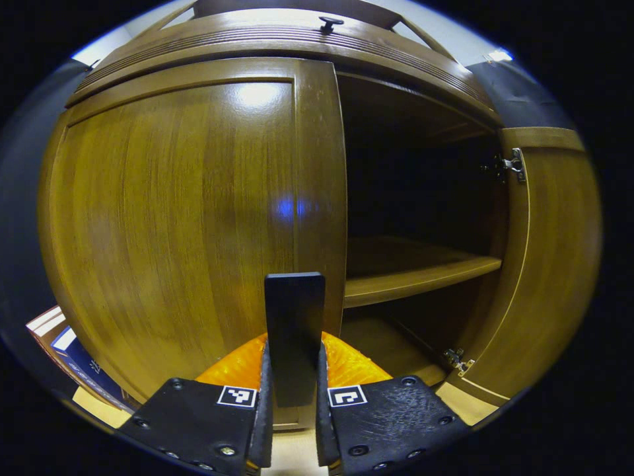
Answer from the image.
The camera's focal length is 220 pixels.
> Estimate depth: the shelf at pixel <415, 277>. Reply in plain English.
From the viewpoint of this photo, the shelf at pixel <415, 277> is 180 millimetres away.
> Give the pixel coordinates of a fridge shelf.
I can't find the fridge shelf in this picture.
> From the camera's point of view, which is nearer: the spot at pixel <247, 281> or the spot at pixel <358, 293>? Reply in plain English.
Between the spot at pixel <358, 293> and the spot at pixel <247, 281>, the nearer to the camera turns out to be the spot at pixel <247, 281>.
